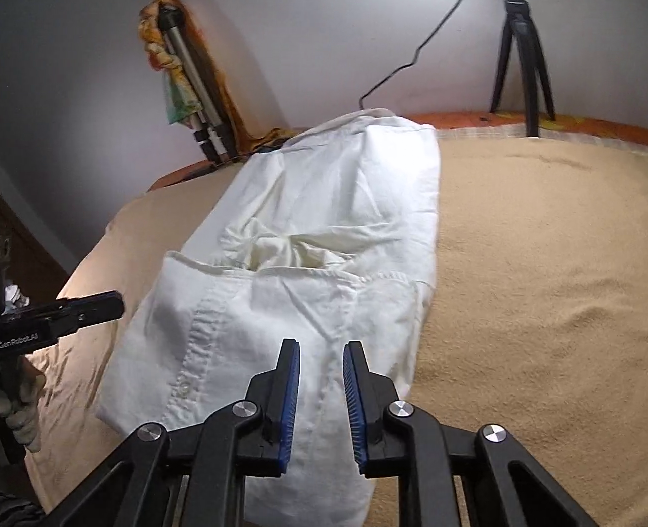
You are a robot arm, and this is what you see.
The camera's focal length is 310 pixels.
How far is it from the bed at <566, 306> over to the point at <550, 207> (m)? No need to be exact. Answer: 0.10 meters
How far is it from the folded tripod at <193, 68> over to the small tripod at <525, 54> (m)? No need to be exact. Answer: 0.45 meters
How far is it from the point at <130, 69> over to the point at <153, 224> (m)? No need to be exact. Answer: 0.33 meters
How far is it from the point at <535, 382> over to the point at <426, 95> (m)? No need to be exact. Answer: 0.39 meters
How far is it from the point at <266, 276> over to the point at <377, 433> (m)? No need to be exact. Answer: 0.16 meters
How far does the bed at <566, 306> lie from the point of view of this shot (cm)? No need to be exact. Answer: 16 centimeters
